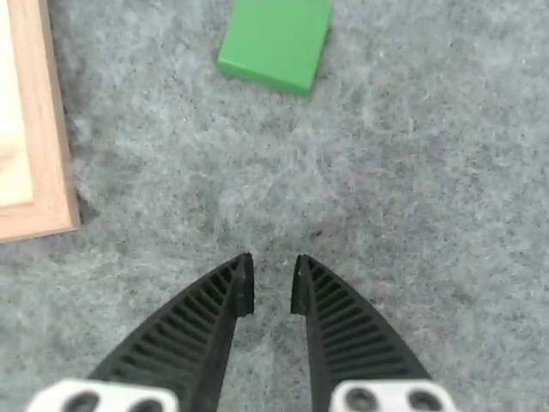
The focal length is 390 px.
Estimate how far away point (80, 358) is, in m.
0.13
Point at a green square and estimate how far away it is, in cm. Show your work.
Position in the image: (276, 41)
Edges: (227, 23), (321, 50)
Size in the image = √((321 − 227)² + (50 − 23)²) = 98 px
Actual size ≈ 3.6 cm
Depth = focal length × actual size / size in the image = 390 × 3.6 / 98 = 14.3 cm
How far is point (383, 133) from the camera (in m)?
0.16
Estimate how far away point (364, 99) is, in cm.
15.7
